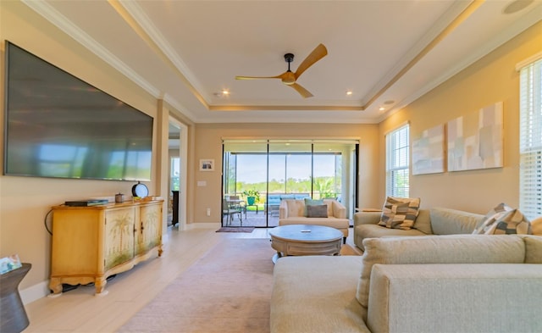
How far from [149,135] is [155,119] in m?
0.52

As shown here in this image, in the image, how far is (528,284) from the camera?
1.07 m

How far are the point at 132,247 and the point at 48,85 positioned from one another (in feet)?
6.29

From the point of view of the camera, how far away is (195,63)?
3.61m

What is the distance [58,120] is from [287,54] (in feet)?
8.97

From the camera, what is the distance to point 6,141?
1896 millimetres

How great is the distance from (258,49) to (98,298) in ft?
11.0

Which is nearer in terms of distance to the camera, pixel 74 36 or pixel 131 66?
pixel 74 36

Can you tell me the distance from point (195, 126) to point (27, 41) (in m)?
3.98

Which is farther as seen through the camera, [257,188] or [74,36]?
[257,188]

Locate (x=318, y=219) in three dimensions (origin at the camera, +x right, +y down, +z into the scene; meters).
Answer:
(0.92, 1.03, 4.58)

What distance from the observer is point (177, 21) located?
267 cm

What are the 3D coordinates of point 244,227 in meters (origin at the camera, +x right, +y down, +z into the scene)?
(-0.68, 1.55, 6.02)

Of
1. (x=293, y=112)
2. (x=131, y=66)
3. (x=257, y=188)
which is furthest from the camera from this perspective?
(x=257, y=188)

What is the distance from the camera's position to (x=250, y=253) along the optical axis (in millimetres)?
3770

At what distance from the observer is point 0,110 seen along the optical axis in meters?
1.89

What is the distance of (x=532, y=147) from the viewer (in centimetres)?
223

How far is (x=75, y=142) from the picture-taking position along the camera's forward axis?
2.51 meters

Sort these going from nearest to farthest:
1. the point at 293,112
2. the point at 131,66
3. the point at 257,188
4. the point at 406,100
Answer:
the point at 131,66, the point at 406,100, the point at 293,112, the point at 257,188

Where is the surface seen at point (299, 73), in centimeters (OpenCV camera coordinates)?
(37, -121, 307)

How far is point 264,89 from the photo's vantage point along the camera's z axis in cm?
461

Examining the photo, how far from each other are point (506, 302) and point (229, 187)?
5718mm

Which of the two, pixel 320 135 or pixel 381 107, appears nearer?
pixel 381 107
